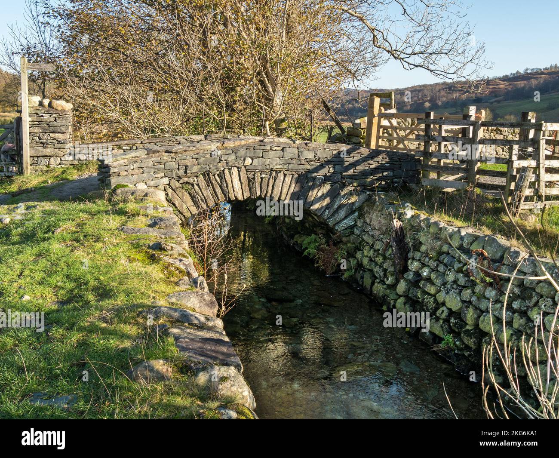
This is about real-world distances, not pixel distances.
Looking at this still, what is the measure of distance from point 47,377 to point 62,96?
13808 mm

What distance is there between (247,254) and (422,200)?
507 centimetres

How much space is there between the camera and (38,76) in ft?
51.4

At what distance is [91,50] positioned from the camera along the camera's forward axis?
14.4 metres

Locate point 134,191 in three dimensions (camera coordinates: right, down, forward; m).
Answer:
(-2.84, -0.74, 8.97)

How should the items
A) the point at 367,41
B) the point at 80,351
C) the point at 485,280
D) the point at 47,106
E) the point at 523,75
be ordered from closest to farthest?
the point at 80,351
the point at 485,280
the point at 47,106
the point at 367,41
the point at 523,75

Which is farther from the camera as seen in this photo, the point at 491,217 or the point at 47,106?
the point at 47,106

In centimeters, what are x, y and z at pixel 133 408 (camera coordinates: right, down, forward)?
(-105, 129, 329)

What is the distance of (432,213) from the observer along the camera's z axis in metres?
9.41

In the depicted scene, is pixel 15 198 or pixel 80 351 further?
pixel 15 198

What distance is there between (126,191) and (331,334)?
4808mm

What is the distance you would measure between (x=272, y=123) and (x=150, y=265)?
9344 millimetres

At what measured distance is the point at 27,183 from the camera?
38.9 ft

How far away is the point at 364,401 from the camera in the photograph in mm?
6227

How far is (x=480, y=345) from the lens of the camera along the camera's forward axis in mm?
6973

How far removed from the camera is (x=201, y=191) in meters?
10.0

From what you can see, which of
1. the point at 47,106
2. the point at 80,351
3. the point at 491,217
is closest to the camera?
the point at 80,351

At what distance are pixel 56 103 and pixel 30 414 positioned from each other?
11.5 m

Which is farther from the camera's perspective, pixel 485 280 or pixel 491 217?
pixel 491 217

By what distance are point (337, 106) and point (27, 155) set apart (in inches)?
364

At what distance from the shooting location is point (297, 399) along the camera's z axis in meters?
6.19

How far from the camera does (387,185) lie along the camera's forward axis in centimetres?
1122

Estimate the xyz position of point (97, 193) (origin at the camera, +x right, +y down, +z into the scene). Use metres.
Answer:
(-3.78, -0.73, 9.49)
